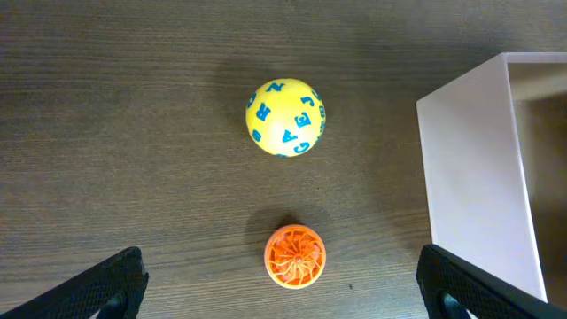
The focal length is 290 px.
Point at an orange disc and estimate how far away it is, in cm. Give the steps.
Pixel: (294, 252)
Edge pixels: (295, 225), (295, 288)
Size in pixels = 288 - 225 = 63 px
Real size ≈ 5.1 cm
Distance from the camera = focal length × real size / size in pixels = 290 × 5.1 / 63 = 23.5 cm
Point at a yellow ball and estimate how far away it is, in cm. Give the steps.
Pixel: (284, 107)
Edge pixels: (246, 117), (324, 117)
Size in pixels = 324 - 246 = 78 px
Real size ≈ 6.2 cm
Distance from the camera = focal length × real size / size in pixels = 290 × 6.2 / 78 = 23.1 cm
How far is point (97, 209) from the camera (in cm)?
24.8
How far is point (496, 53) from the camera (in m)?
0.326
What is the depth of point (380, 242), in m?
0.276
